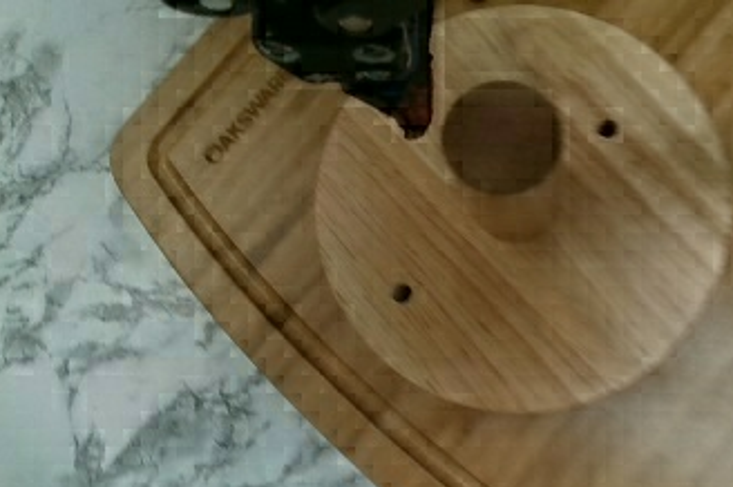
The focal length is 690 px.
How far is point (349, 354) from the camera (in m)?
0.260
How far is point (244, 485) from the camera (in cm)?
27.4
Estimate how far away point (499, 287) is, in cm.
23.2
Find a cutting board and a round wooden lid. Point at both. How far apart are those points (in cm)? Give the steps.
Cutting board: at (727, 447), depth ~ 23.8 cm
Round wooden lid: at (524, 322), depth ~ 22.9 cm
Gap in the image plane ~ 8.3 cm
Depth gap = 23.8 - 22.9 = 0.9 cm
Total distance = sqrt(gap in the image plane**2 + depth gap**2) = sqrt(8.3**2 + 0.9**2) = 8.3 cm
